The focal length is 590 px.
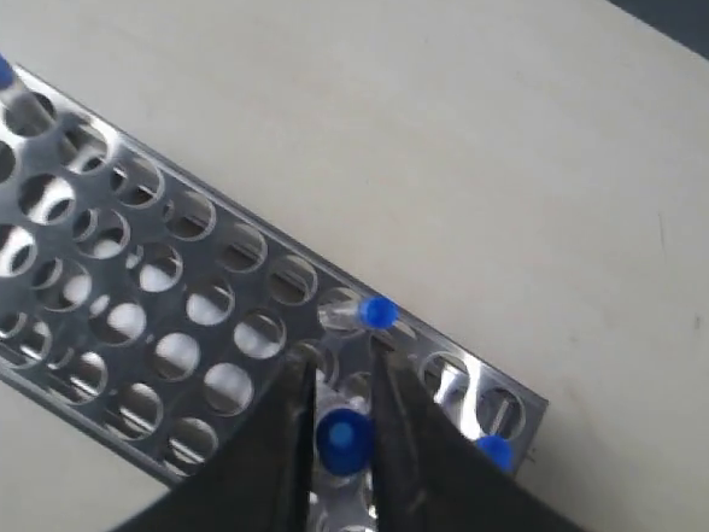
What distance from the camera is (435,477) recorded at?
7.7cm

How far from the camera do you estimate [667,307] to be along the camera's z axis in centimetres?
37.4

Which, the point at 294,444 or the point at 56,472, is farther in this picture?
the point at 56,472

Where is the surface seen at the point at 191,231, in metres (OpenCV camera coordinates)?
(-0.071, -0.015, 0.256)

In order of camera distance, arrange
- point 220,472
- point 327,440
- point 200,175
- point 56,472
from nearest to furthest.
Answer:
1. point 220,472
2. point 327,440
3. point 56,472
4. point 200,175

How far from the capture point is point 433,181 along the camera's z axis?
364 millimetres

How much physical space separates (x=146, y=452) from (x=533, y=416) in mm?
159

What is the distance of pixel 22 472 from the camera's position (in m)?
0.301

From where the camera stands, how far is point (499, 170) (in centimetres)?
37.2

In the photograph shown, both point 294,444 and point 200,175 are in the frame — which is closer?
point 294,444

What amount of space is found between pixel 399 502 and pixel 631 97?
0.387 m

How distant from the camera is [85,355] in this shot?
24.2cm

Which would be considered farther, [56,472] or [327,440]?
[56,472]

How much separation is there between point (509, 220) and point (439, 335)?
135mm

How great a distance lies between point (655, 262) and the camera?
37.8 centimetres

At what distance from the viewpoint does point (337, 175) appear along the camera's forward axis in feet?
1.161

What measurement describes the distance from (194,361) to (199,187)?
0.241ft

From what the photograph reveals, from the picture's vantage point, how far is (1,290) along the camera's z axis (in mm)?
236

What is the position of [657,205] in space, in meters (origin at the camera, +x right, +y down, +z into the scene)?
(0.194, -0.039, 0.385)

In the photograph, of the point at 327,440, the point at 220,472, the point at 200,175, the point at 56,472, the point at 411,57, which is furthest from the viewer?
the point at 411,57

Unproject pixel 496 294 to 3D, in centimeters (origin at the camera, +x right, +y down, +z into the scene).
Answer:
(8.5, 1.7, 35.8)

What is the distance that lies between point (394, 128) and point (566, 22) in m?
0.146

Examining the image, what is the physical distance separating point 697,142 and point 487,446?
29.1 cm
